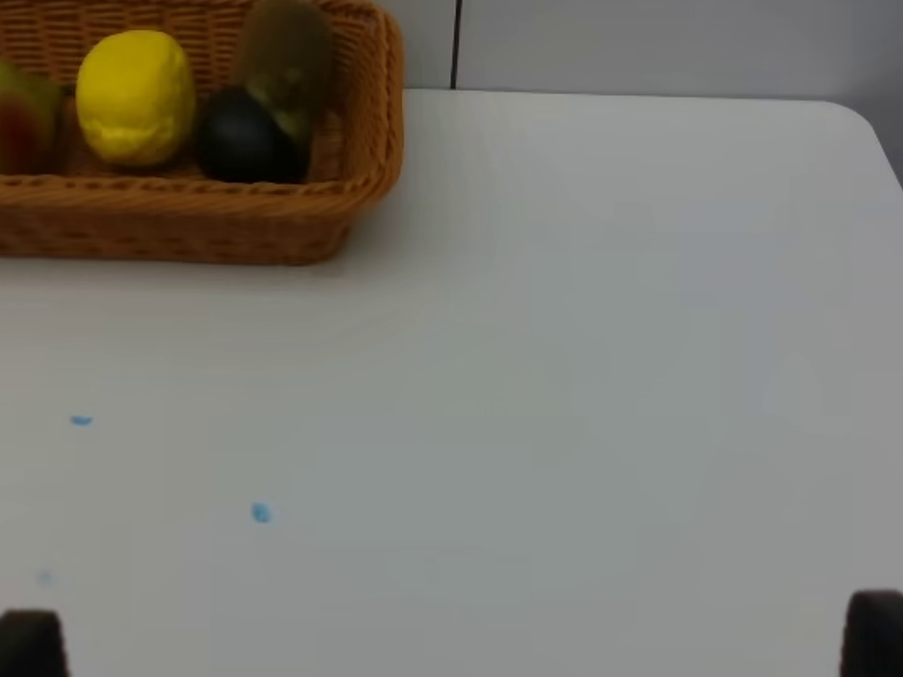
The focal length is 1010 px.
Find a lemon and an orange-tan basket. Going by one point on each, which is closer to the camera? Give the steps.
Lemon: pixel (134, 79), depth ≈ 53.9 cm
Orange-tan basket: pixel (86, 208), depth ≈ 48.5 cm
Comparison: 48.5 < 53.9
Answer: orange-tan basket
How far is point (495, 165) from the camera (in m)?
0.61
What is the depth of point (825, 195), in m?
0.60
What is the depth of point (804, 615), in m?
0.42
